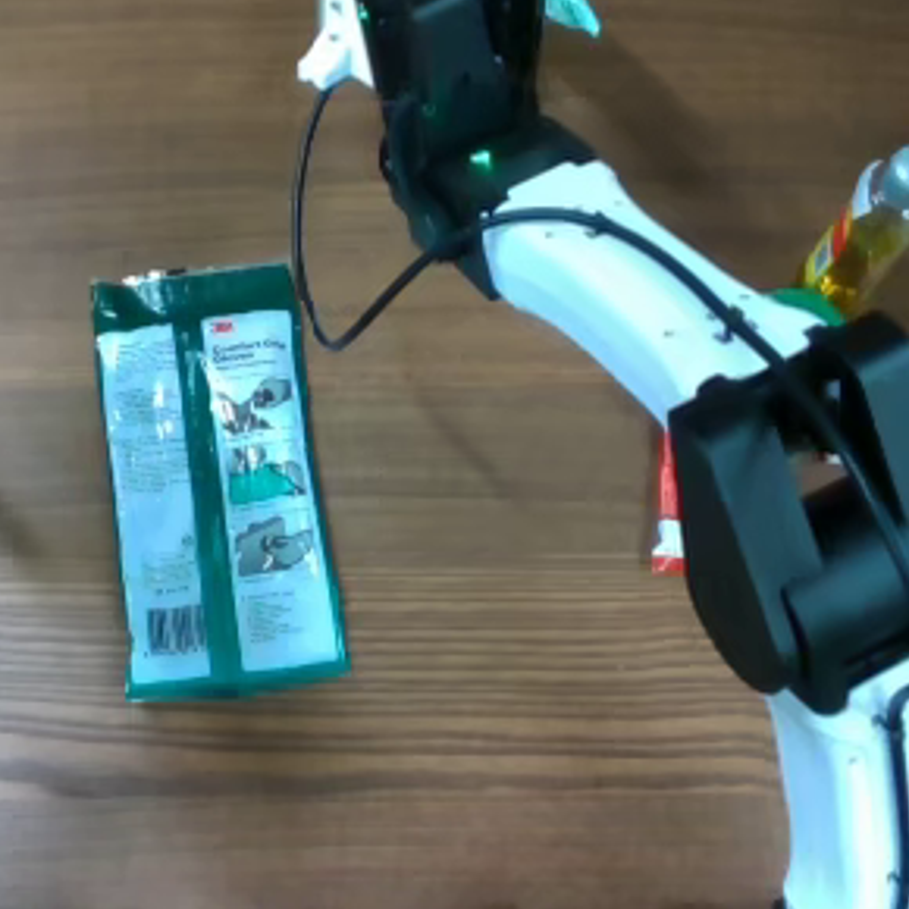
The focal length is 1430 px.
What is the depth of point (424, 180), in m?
0.705
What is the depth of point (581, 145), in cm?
67.3
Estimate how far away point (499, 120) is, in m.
0.720
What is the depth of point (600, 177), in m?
0.651
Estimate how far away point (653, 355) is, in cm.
56.8
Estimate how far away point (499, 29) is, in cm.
79.4
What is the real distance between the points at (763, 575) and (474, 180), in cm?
24.9
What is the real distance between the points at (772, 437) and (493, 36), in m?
0.362
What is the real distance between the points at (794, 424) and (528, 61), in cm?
33.7
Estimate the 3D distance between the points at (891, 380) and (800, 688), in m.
0.124
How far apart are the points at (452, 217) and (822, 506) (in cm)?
23.1
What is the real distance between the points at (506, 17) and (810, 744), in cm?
42.9
